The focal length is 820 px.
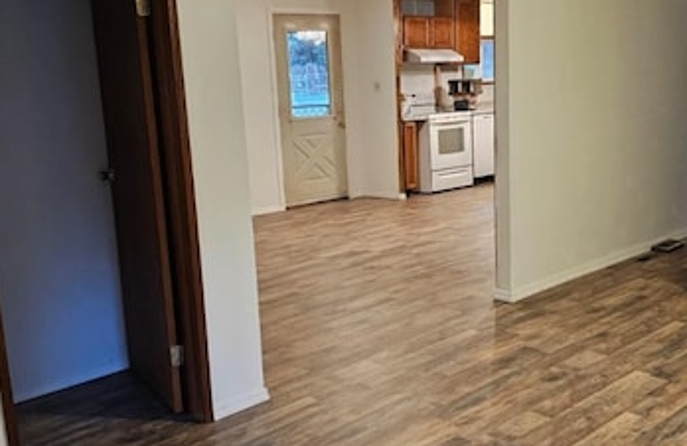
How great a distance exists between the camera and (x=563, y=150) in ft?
17.3

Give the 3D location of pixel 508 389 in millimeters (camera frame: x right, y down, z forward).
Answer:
(753, 761, 3685)

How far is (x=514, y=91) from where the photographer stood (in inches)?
192

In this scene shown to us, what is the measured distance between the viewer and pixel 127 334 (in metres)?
4.22

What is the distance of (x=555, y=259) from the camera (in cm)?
535

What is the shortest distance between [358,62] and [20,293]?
19.5 ft

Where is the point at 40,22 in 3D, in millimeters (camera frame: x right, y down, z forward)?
(-1351, -894, 3791)

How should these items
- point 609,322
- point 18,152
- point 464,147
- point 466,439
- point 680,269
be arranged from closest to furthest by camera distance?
point 466,439
point 18,152
point 609,322
point 680,269
point 464,147

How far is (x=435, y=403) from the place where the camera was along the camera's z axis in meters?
3.59

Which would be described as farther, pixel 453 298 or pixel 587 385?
pixel 453 298

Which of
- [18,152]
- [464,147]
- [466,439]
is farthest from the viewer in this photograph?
[464,147]

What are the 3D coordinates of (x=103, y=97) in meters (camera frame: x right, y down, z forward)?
(-1.12, -0.59, 3.95)

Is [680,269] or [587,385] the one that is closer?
[587,385]

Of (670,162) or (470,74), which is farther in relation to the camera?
(470,74)

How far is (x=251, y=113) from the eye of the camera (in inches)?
336

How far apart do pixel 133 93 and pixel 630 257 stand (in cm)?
391

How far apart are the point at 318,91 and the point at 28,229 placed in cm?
561

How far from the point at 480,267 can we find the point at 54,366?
3.08m

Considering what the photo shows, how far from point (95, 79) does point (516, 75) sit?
7.82 feet

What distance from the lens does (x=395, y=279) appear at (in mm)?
5760

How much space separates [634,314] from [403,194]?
15.4 feet

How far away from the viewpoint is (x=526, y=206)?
507 centimetres

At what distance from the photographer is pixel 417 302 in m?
5.15
